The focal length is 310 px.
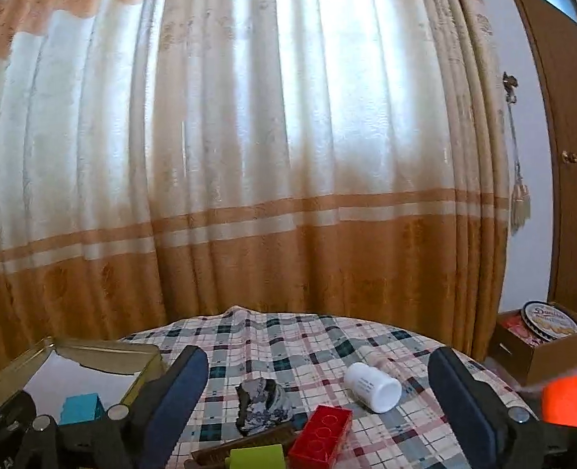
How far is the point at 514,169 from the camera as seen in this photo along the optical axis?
0.843 meters

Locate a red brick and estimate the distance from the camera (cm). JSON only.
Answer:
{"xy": [321, 431], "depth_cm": 19.9}

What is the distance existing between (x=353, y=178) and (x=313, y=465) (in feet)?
2.102

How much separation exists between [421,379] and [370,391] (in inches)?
2.57

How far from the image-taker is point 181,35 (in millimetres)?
580

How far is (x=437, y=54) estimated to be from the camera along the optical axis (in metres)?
0.633

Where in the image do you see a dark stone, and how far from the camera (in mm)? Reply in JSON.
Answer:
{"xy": [260, 402], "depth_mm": 230}

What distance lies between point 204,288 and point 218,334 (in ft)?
0.767

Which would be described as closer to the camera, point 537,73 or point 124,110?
point 124,110

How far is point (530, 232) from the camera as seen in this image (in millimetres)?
894

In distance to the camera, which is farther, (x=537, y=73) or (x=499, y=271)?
(x=537, y=73)

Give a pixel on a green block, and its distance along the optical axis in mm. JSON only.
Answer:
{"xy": [259, 466], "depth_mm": 157}

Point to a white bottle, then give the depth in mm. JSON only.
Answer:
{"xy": [373, 387], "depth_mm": 232}

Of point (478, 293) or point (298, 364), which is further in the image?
point (478, 293)

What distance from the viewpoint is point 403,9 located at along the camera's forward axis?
64.6cm

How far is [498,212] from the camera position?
2.248 ft

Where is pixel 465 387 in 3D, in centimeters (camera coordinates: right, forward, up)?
(5.3, 7.2, -4.5)

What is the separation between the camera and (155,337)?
415mm

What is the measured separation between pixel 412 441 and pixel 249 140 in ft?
1.939

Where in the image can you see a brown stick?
(239, 446)

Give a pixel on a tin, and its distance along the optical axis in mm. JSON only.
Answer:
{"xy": [547, 335], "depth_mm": 645}

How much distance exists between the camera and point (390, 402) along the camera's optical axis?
231 mm

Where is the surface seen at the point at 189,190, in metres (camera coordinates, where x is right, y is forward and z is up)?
(-0.211, 0.625, 0.097)
